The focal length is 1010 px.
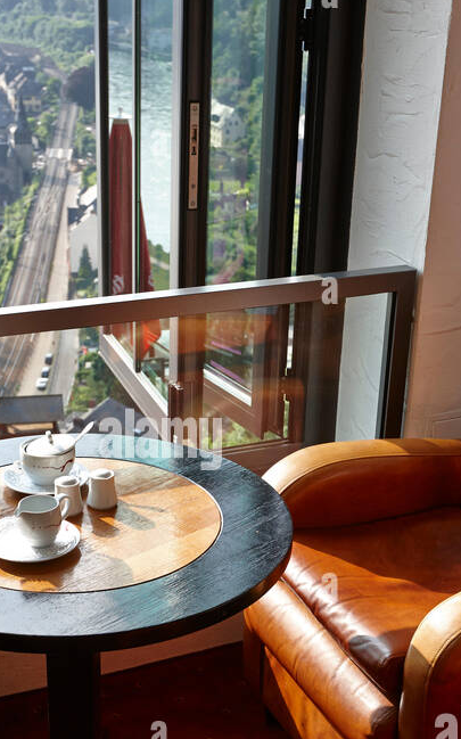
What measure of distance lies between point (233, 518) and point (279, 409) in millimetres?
839

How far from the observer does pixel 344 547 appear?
2.30 m

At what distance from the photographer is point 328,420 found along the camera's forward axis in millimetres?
2839

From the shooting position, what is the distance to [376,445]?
2445 mm

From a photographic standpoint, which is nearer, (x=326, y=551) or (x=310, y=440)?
(x=326, y=551)

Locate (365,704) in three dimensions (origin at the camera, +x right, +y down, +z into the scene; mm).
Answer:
(254, 624, 1850)

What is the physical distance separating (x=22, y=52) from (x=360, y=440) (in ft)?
8.24

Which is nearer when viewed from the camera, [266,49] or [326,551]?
[326,551]

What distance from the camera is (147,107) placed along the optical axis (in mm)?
3146

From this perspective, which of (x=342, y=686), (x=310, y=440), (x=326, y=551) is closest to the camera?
(x=342, y=686)

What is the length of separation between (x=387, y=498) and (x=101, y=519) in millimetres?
818

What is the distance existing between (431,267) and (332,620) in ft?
3.49

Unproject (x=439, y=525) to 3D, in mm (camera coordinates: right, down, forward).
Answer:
(499, 375, 2429)

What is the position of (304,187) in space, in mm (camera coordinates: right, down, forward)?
(205, -506, 2971)

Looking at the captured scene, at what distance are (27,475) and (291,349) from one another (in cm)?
91

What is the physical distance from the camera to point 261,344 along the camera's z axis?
2.59 meters

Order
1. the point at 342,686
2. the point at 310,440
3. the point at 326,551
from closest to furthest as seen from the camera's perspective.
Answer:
the point at 342,686 < the point at 326,551 < the point at 310,440

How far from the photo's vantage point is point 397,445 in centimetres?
247

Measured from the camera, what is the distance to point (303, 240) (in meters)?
3.02

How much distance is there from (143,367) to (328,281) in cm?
52

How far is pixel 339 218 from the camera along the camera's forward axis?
9.83ft

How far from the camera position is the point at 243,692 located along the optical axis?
99.8 inches

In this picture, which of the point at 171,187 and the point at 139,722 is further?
the point at 171,187
